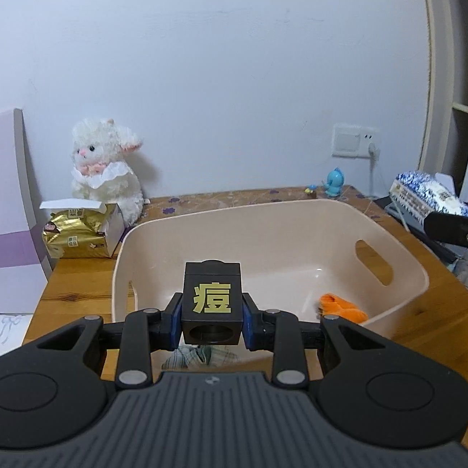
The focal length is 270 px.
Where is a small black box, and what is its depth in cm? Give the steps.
Location: (212, 285)
Endpoints: (182, 301), (242, 302)
Span in pixels = √((242 − 182)² + (302 − 301)²) = 60 px
Physical span ≈ 3.0 cm
Depth = focal length × physical span / span in pixels = 270 × 3.0 / 60 = 13.5 cm
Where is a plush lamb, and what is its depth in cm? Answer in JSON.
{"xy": [102, 175], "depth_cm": 48.0}
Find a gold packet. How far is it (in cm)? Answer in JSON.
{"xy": [74, 232], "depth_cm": 43.6}
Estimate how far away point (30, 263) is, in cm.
56.5
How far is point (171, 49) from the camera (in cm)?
48.0
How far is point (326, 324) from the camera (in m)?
0.089
